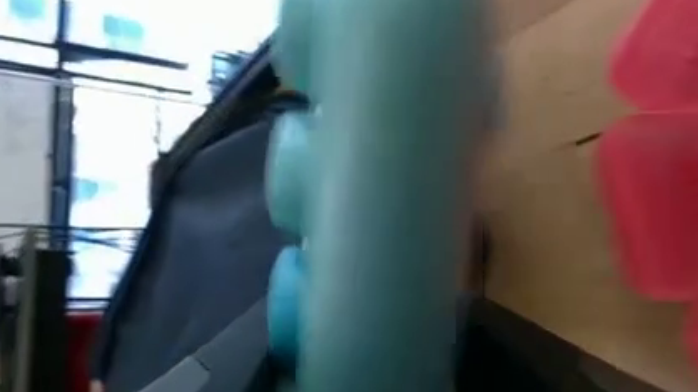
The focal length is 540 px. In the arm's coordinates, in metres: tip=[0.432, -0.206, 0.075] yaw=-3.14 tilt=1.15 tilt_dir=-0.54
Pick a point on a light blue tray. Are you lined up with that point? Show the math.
Light blue tray: pixel (372, 201)
Going straight down, the gripper lands at: (630, 306)
Error right in the image: about 0.039 m, ignoring height (the point only appears left of the landing spot because of the viewpoint)
Error up in the image: about 0.015 m
Image right, in the arm's axes = (cos(yaw), sin(yaw)) = (cos(-3.14), sin(-3.14)) = (-1.000, -0.002)
Image up, in the arm's axes = (-sin(yaw), cos(yaw)) = (0.002, -1.000)
Move = error right * image right + error up * image up = 0.039 * (-1.000, -0.002) + 0.015 * (0.002, -1.000) = (-0.039, -0.015) m
Goal = tip + move = (0.432, -0.206) + (-0.039, -0.015) = (0.393, -0.221) m
Distance to move = sqrt((-0.039)^2 + (-0.015)^2) = 0.042 m
Lined up (within 0.02 m)? 0.042 >= 0.02, so no
